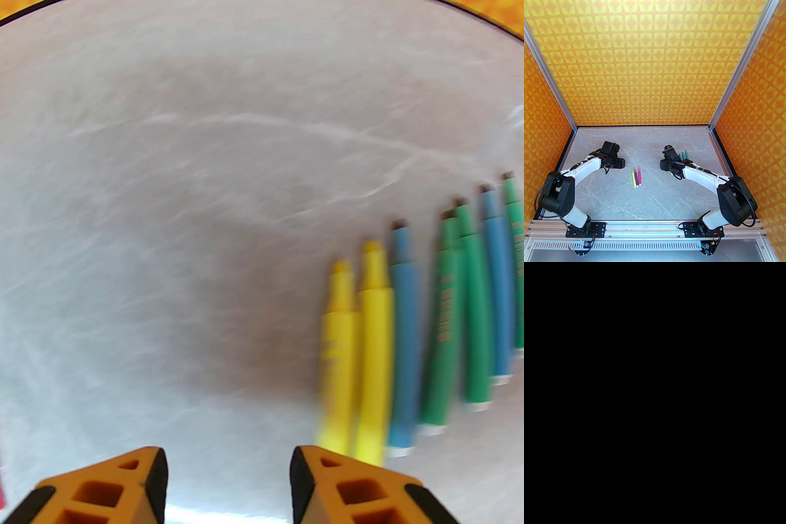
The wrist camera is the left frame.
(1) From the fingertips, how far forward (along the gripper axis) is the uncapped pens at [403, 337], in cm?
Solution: 6.0 cm
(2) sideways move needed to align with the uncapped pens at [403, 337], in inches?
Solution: right: 3.4 in
